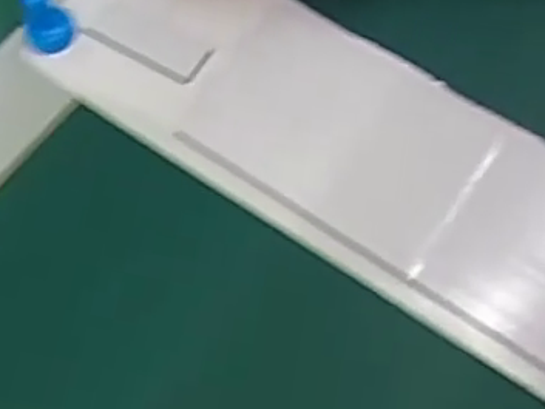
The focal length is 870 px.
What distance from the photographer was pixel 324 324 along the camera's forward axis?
0.297m

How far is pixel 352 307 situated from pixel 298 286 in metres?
0.020

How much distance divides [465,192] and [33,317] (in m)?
0.151

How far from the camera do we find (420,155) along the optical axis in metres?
0.306

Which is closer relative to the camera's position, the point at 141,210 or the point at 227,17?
the point at 141,210

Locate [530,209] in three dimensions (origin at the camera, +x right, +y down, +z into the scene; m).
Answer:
(0.090, 0.002, 0.299)

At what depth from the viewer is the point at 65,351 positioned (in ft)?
0.963

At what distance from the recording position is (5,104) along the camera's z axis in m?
0.330

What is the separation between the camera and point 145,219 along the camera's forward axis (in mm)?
306

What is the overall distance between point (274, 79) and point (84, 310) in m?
0.106

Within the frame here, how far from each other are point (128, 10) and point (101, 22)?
1.2cm

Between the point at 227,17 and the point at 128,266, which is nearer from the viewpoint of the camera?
the point at 128,266

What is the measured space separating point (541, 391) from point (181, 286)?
4.82 inches

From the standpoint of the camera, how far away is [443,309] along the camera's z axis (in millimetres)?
285

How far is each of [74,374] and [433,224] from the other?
128mm

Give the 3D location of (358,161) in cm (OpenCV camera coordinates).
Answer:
(3.1, -1.5, 30.7)

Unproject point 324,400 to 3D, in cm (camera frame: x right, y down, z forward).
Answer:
(1.8, 6.5, 29.2)

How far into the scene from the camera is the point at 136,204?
1.011 feet

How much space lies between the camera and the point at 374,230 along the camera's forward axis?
0.977 feet

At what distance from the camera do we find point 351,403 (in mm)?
291
